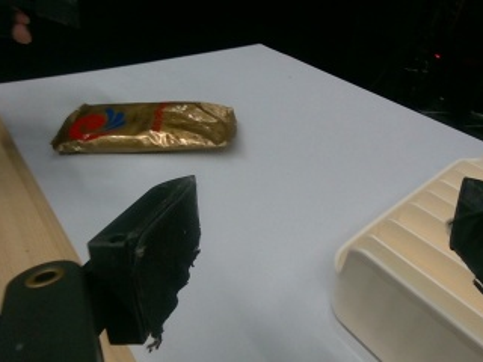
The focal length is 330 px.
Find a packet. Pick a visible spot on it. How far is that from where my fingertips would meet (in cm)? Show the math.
Where the fingertips would meet: at (317, 205), depth ≈ 11.2 cm
Packet: at (166, 125), depth ≈ 37.6 cm
Ahead = object depth − fingertip depth = 37.6 − 11.2 = 26.4 cm
Right of the fingertips ≈ -15.2 cm
Down from the fingertips ≈ -7.3 cm
Straight-line distance = √(ahead² + right² + down²) = √(26.4² + (-15.2)² + (-7.3)²) = 31.3 cm
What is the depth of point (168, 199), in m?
0.078
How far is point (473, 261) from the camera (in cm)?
8.3
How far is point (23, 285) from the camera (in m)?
0.060
